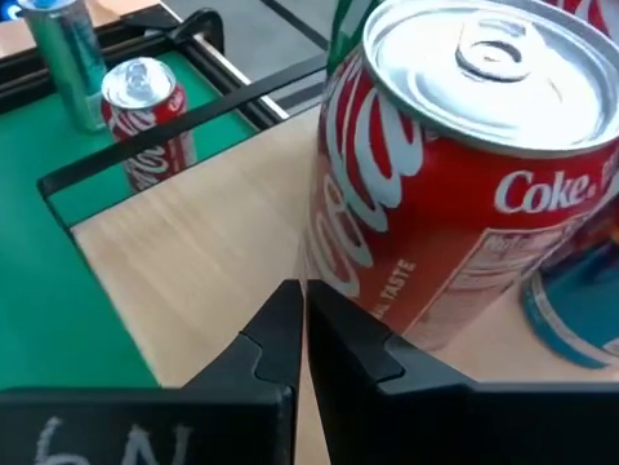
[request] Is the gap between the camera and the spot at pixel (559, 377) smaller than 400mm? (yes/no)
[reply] yes
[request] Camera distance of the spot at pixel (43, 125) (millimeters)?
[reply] 423mm
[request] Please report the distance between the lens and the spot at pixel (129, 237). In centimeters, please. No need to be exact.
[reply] 19cm
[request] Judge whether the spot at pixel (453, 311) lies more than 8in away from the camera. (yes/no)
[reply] no
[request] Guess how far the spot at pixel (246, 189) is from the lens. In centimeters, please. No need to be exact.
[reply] 22cm
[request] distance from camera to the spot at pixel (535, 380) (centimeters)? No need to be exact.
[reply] 18cm
